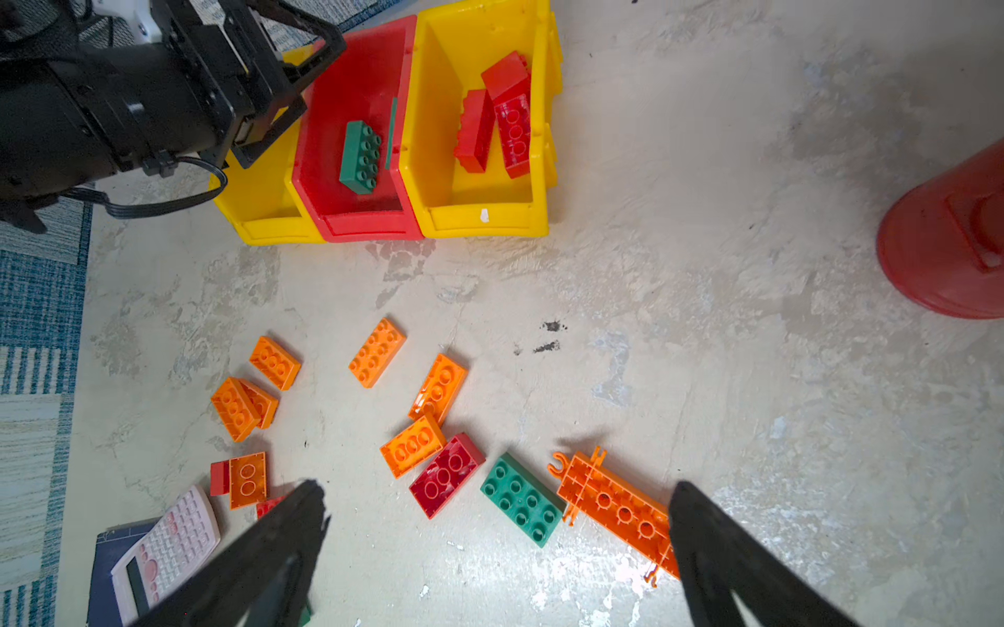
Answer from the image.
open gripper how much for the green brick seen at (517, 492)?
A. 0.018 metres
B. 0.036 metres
B
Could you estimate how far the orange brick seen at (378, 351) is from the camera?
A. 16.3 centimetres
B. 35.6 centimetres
B
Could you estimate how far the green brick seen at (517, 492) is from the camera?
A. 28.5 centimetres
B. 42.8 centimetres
A
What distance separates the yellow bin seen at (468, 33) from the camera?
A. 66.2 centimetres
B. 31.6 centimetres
B
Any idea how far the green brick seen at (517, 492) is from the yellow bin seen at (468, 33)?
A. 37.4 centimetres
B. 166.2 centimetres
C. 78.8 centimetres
A
